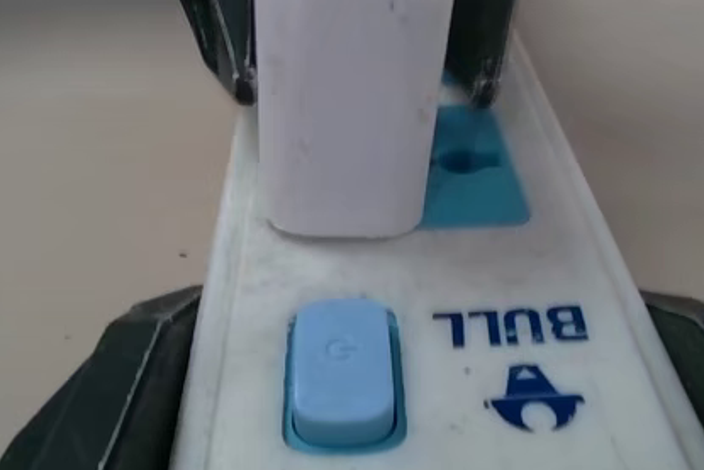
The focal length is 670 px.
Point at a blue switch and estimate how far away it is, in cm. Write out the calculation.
Location: (341, 384)
Endpoints: (289, 377), (392, 369)
Size in the image = √((392 − 289)² + (377 − 369)²) = 103 px
True size ≈ 1.1 cm
Depth = focal length × true size / size in the image = 670 × 1.1 / 103 = 7.2 cm
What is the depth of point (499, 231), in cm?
9.3
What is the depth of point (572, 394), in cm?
7.3
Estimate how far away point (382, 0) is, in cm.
7.2
